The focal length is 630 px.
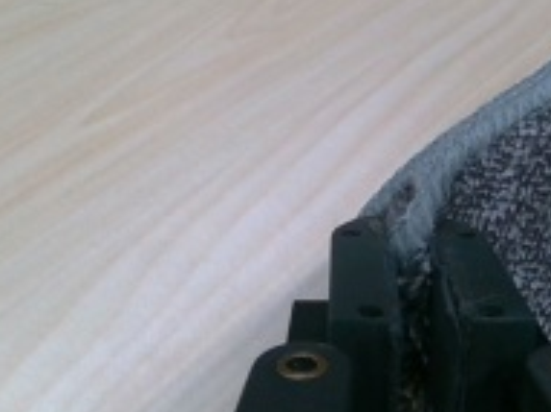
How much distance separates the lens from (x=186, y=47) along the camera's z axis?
282mm

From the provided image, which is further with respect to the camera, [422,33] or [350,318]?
[422,33]

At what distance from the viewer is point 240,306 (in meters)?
0.209

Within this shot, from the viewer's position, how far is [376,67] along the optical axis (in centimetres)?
27.1

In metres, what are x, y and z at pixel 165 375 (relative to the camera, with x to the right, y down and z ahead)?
(-0.034, 0.053, 0.197)

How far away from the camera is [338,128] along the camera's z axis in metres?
0.251

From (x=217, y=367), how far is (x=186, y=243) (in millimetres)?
48

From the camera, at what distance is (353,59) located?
27.4 cm

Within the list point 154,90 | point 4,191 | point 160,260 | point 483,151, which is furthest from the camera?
point 154,90

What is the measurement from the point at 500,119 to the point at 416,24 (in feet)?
0.658

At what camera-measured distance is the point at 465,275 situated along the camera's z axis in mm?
82

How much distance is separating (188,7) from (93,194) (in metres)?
0.109

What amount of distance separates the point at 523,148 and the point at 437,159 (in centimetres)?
1.4

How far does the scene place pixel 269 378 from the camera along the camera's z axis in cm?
6.8

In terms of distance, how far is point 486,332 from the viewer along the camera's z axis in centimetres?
7.1

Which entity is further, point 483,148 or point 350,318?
point 483,148

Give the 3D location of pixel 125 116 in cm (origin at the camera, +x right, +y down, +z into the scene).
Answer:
(-5.9, -3.5, 26.0)

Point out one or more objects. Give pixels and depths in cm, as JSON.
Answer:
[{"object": "wooden table", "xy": [24, 154], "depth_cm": 25.0}]
